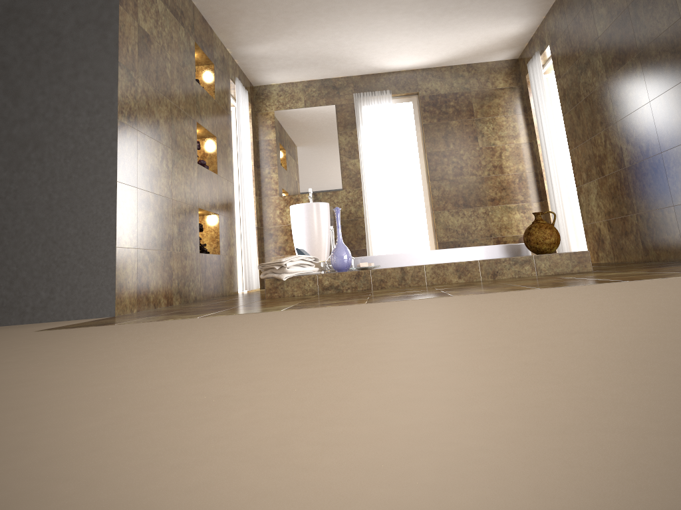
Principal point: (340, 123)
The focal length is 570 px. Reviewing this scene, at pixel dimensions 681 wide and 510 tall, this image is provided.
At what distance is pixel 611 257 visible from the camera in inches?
191

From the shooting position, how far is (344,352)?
3.13 feet

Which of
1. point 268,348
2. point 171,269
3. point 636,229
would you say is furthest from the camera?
point 636,229

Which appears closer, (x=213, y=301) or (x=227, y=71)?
(x=213, y=301)

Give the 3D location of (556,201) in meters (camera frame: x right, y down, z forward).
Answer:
(2.27, 0.83, 6.05)

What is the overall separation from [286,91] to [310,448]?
6.88m

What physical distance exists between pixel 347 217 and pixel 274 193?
926mm

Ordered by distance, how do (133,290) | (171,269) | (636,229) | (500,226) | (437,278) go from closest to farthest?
(133,290) < (437,278) < (171,269) < (636,229) < (500,226)

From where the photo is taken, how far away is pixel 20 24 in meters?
3.46

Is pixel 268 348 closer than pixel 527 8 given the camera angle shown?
Yes

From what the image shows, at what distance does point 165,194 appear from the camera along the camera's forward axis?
3.88 m

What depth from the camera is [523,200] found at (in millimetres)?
6729

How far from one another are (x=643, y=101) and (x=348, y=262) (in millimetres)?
2349

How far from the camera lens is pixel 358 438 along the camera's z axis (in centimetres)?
46

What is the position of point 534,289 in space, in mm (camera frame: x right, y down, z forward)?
(744, 639, 2206)

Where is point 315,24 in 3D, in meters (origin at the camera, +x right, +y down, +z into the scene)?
(-0.25, -0.97, 5.67)

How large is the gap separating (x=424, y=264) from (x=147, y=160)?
1.88m

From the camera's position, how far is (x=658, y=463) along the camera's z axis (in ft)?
1.17

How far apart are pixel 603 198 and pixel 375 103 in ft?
9.89

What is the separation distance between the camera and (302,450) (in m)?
0.45

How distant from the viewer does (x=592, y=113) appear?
16.3ft

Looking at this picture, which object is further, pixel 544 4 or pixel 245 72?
pixel 245 72

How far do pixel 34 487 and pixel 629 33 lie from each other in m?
4.46
